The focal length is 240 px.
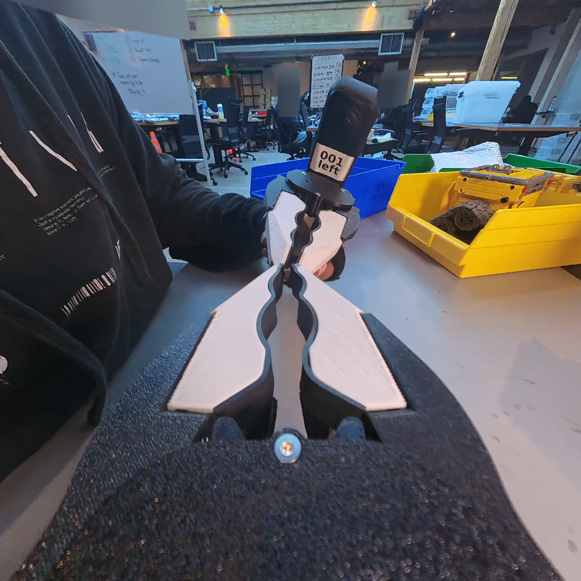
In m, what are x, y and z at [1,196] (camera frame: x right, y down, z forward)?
(-0.179, -0.058, 0.151)

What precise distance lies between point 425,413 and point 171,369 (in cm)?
7.1

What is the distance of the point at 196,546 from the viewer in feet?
0.129

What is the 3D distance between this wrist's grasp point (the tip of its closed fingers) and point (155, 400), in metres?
0.105

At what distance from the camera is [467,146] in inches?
124.61

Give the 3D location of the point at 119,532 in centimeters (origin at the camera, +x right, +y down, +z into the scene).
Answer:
(-2.9, 4.0, 4.1)

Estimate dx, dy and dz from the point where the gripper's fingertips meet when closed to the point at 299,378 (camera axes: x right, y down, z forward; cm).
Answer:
(0.8, 9.4, 6.7)

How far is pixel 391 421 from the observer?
6.1cm

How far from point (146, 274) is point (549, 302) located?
48.4 centimetres

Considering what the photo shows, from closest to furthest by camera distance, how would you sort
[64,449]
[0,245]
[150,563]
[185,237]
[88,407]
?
[150,563]
[0,245]
[64,449]
[88,407]
[185,237]

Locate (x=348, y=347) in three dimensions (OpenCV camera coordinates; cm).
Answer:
(1.9, 1.9, 8.1)

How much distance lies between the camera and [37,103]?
180 mm

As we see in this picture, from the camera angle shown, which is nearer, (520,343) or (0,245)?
(0,245)

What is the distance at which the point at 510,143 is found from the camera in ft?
11.540

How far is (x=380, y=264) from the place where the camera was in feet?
1.271

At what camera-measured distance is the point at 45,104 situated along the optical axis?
182 millimetres

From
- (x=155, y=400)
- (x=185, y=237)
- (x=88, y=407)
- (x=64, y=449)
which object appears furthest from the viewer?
(x=185, y=237)

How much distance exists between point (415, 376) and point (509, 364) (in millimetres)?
237

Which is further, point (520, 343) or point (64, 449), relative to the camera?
point (520, 343)

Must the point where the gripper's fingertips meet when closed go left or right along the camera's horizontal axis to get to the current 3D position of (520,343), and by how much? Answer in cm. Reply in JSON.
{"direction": "right", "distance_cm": 23.7}

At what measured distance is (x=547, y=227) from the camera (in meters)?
0.311

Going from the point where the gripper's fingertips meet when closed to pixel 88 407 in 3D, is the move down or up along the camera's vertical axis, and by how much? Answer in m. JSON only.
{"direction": "down", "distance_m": 0.110}

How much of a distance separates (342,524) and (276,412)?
0.539 ft

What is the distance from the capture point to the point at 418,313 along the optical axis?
290 mm

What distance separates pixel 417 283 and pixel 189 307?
308 millimetres

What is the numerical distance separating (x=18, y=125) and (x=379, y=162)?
2.043 ft

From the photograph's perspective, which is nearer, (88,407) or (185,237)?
(88,407)
